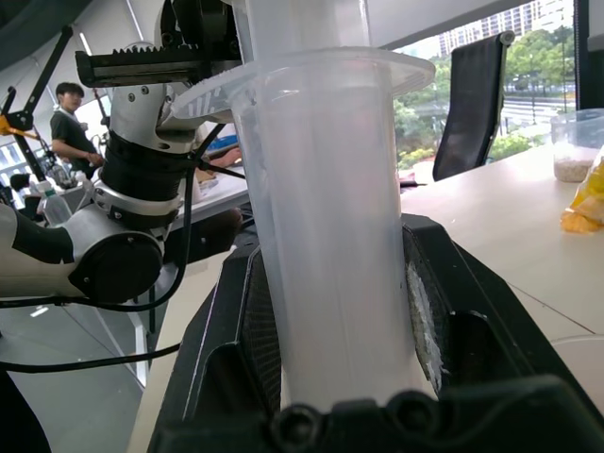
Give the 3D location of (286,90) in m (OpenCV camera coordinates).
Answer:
(-0.002, -0.025, 0.069)

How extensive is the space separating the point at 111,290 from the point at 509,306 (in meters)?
0.290

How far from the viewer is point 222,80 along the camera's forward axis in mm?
70

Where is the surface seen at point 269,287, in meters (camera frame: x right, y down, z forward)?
(-0.006, 0.013, 0.082)

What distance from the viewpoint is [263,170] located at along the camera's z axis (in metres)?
0.075

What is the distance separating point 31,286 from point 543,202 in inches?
25.28

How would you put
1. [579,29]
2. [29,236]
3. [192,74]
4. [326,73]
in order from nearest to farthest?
[326,73] < [192,74] < [29,236] < [579,29]

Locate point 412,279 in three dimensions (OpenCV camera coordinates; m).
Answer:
(0.024, 0.011, 0.077)

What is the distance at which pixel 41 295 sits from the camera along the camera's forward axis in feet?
0.886

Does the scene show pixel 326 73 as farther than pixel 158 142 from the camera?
No

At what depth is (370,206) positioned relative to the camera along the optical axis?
74mm

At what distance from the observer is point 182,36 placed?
0.587 feet

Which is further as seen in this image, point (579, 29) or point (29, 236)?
point (579, 29)

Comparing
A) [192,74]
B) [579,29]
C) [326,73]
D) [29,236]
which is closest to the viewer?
[326,73]

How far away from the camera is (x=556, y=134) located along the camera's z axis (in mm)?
574

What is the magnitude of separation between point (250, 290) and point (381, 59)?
0.051 m

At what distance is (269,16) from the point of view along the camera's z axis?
73 millimetres

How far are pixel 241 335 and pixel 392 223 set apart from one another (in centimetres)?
3.8

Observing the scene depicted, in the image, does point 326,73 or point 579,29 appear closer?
point 326,73

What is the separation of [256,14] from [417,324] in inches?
2.81

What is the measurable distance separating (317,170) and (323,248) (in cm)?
1.5

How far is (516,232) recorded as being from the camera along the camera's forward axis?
1.583 feet

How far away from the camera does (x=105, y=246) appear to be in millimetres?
273
